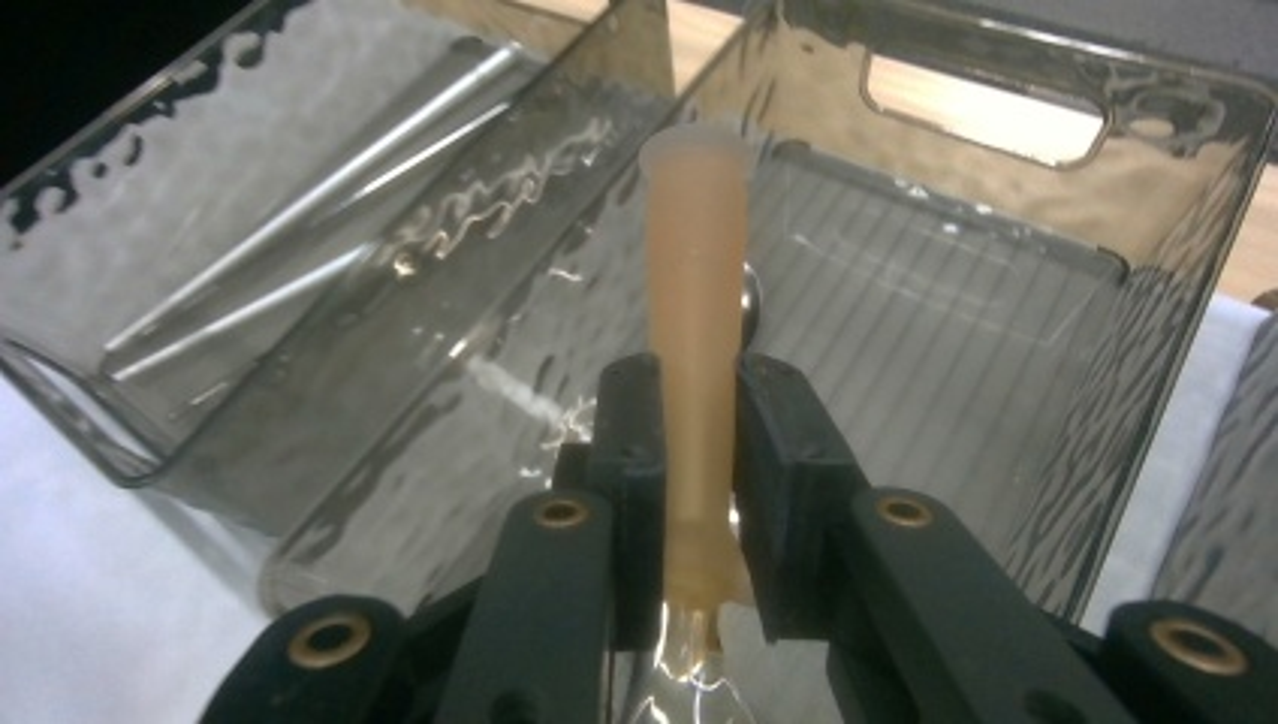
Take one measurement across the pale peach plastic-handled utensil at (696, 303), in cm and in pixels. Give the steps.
Physical size ≈ 7.0 cm
Endpoints: (696, 125), (696, 610)
Size in the image = 610 - 125 = 485 px
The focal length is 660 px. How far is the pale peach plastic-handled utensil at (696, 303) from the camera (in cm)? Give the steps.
Depth = focal length * physical size / size in the image = 660 * 7.0 / 485 = 9.5 cm
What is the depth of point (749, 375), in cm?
8.9
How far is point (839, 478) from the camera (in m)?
0.07
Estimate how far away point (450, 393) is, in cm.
18.2
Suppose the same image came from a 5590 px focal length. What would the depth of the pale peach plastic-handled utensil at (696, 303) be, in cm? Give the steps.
Depth = focal length * physical size / size in the image = 5590 * 7.0 / 485 = 80.7 cm
